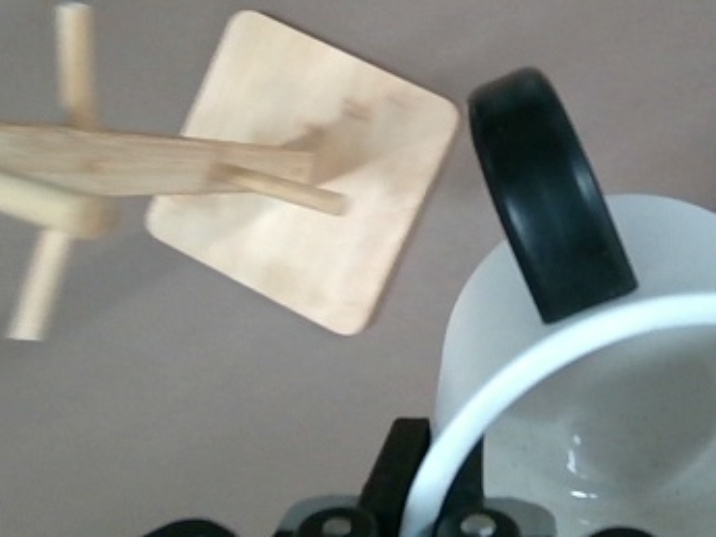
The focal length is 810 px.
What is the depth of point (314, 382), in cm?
51.6
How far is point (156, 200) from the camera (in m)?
0.527
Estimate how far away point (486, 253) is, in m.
0.498
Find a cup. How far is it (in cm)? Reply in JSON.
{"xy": [648, 376], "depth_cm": 20.2}
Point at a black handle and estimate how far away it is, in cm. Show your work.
Location: (546, 195)
Endpoints: (499, 80), (590, 305)
Apparent span = √((590 − 499)² + (305 − 80)²) = 243 px
Real span ≈ 3.8 cm
Depth = focal length × real span ÷ apparent span = 810 × 3.8 ÷ 243 = 12.7 cm
